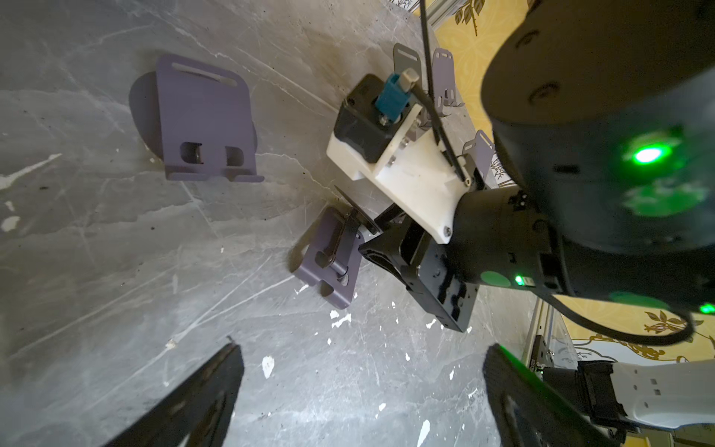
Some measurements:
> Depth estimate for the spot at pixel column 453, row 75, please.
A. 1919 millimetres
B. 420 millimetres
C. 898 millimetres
B. 420 millimetres
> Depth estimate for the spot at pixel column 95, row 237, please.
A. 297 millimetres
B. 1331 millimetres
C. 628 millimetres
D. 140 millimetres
D. 140 millimetres
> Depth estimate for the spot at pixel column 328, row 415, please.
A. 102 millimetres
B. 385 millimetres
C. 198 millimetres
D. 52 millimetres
C. 198 millimetres
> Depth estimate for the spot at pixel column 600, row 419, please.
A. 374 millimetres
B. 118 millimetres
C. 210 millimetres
A. 374 millimetres
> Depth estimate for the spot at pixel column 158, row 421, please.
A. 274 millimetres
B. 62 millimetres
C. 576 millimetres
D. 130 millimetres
B. 62 millimetres
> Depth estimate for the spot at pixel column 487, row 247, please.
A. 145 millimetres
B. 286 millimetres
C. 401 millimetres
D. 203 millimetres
A. 145 millimetres
